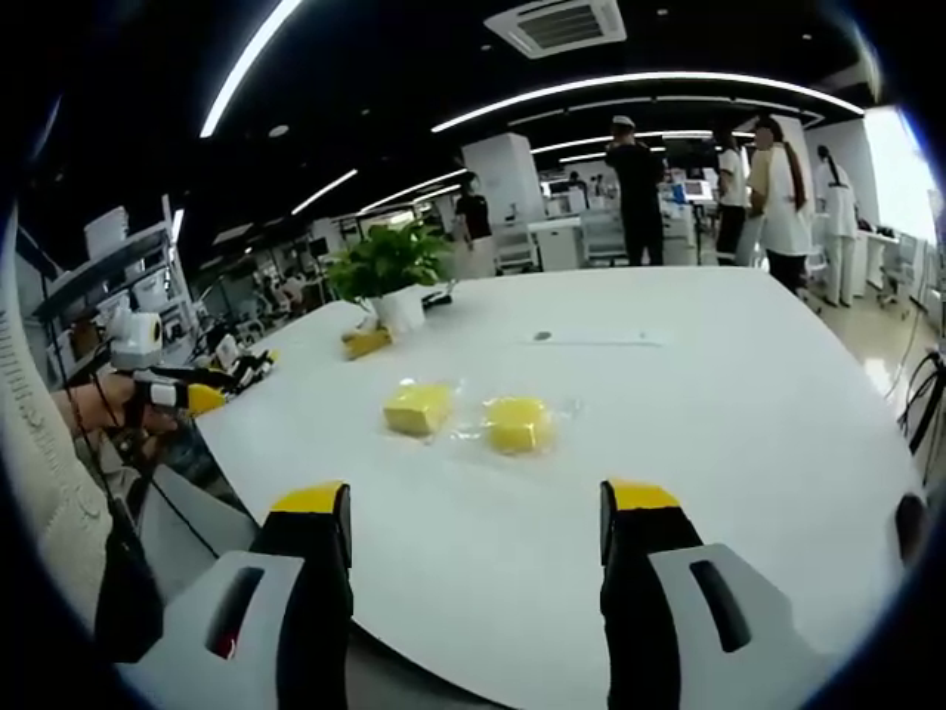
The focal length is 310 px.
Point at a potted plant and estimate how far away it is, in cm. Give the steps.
Pixel: (395, 259)
Opposite edges: (370, 302), (424, 225)
Apparent span = √((424 − 370)² + (302 − 225)²) = 94 px
True span ≈ 27.0 cm
Depth = focal length × true span ÷ apparent span = 310 × 27.0 ÷ 94 = 89.0 cm
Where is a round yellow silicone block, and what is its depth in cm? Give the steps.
Pixel: (518, 420)
Opposite edges: (488, 426), (552, 426)
Apparent span = 552 − 488 = 64 px
True span ≈ 7.9 cm
Depth = focal length × true span ÷ apparent span = 310 × 7.9 ÷ 64 = 38.3 cm
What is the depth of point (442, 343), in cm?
76.0
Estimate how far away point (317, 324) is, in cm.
141.5
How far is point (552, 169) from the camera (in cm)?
538.7
